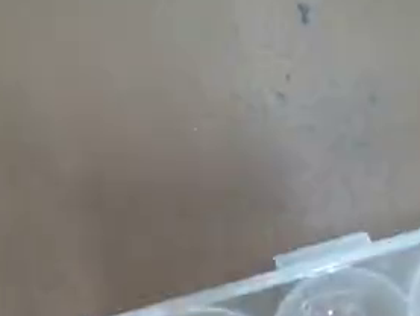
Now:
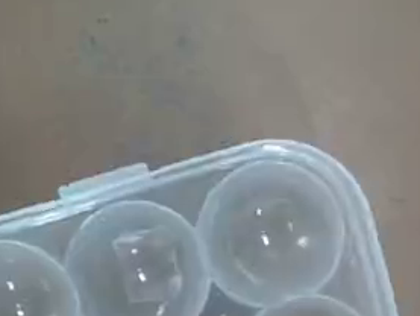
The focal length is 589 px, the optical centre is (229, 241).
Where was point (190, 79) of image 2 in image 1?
[382, 135]
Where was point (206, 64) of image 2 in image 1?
[400, 120]
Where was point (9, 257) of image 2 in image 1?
out of view
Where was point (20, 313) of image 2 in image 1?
out of view
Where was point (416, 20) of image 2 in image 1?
out of view
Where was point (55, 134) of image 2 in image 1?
[241, 192]
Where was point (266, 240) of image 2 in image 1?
out of view
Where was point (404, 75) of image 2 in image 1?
out of view
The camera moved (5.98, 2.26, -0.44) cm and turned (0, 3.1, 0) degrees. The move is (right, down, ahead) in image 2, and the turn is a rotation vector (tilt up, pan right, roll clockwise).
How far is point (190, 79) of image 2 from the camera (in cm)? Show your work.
Match in image 1: (382, 135)
Lens distortion: small
With the camera's turn undone = (382, 135) rotated by (0, -3.1, 0) degrees = (348, 136)
Disparity in x = 348 - 190 = 158 px
Pixels from centre = 348 - 229 = 119 px
Depth = (focal length * move right - pixels from centre * move ahead) / disparity = (589 * 5.98 - 119 * (-0.44)) / 158 = (3522.22 - (-52.36)) / 158 = 3574.58 / 158 = 22.6 cm
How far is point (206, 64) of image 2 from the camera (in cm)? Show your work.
Match in image 1: (400, 120)
Lens distortion: small
With the camera's turn undone = (400, 120) rotated by (0, -3.1, 0) degrees = (366, 122)
Disparity in x = 366 - 206 = 160 px
Pixels from centre = 366 - 229 = 137 px
Depth = (focal length * move right - pixels from centre * move ahead) / disparity = (589 * 5.98 - 137 * (-0.44)) / 160 = (3522.22 - (-60.28)) / 160 = 3582.5 / 160 = 22.4 cm
